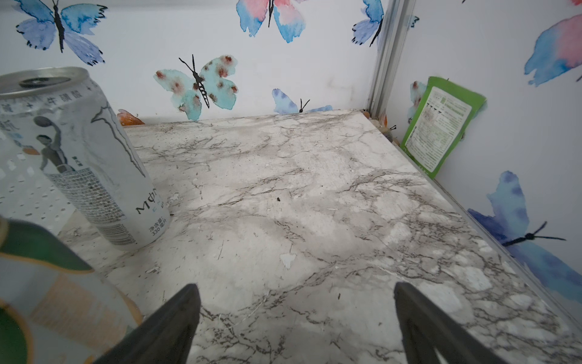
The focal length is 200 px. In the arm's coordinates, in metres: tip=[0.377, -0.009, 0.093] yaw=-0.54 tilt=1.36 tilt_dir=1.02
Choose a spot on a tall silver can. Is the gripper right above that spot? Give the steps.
Tall silver can: at (59, 120)
Where the gripper would land: (291, 354)
Error right in the picture ~ -0.146 m
Error up in the picture ~ 0.076 m
Picture right, in the arm's axes = (cos(yaw), sin(yaw)) = (cos(-0.54), sin(-0.54)) = (0.858, -0.514)
Picture up, in the arm's axes = (-sin(yaw), cos(yaw)) = (0.514, 0.858)
Move = error right * picture right + error up * picture up = -0.146 * (0.858, -0.514) + 0.076 * (0.514, 0.858) = (-0.086, 0.140) m
Goal = tip + move = (0.377, -0.009) + (-0.086, 0.140) = (0.291, 0.131) m
Length of the move = sqrt((-0.086)**2 + 0.140**2) = 0.164 m
Lined up (within 0.02 m)? 0.164 >= 0.02, so no
